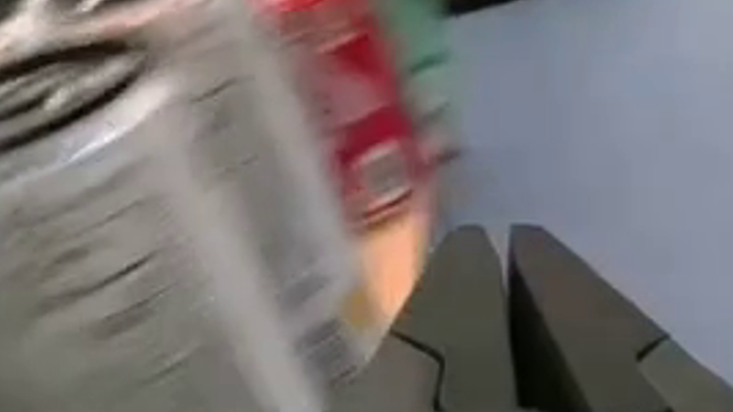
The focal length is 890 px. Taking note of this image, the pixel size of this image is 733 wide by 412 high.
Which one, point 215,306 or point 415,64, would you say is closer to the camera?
point 215,306

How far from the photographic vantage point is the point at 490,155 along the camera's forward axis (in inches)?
20.43

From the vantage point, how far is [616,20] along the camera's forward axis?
628 mm

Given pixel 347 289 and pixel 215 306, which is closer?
pixel 215 306

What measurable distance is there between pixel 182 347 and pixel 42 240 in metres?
0.036

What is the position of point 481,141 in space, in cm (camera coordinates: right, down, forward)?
(7.1, -4.0, 54.0)

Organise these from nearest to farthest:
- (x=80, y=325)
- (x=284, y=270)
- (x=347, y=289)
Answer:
(x=80, y=325), (x=284, y=270), (x=347, y=289)

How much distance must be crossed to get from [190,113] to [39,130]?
0.033 metres

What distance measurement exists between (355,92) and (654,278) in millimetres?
151

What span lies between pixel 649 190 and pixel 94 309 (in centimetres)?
32.9

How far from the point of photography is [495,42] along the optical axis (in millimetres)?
669

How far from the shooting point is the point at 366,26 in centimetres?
37.5

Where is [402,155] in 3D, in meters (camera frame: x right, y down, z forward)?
(0.017, -0.023, 0.397)

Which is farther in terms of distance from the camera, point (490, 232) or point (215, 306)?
point (490, 232)

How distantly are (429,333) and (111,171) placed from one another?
0.336 ft

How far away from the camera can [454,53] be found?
2.212 feet

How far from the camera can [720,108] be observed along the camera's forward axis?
476 millimetres

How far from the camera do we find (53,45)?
199mm

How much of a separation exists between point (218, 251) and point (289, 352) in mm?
38

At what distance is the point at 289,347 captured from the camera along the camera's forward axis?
214 mm

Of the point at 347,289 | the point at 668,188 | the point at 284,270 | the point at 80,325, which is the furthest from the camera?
the point at 668,188

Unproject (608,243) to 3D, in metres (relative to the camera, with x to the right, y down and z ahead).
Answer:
(0.113, 0.017, 0.414)

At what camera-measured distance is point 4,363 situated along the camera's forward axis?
171mm
